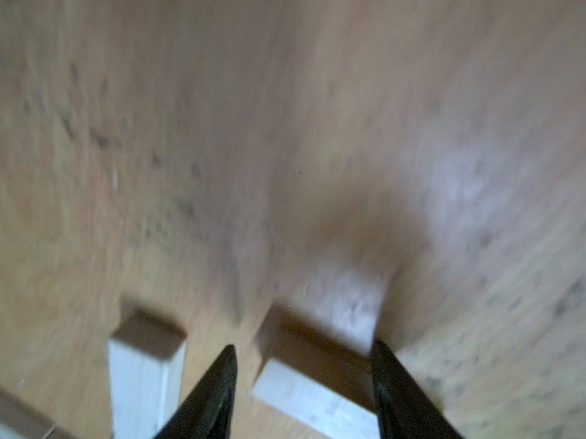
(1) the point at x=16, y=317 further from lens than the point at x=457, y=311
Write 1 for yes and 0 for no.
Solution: 1
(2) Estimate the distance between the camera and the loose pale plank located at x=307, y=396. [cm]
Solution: 8.5 cm.
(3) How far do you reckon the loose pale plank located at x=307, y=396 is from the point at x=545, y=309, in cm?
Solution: 7.7 cm.
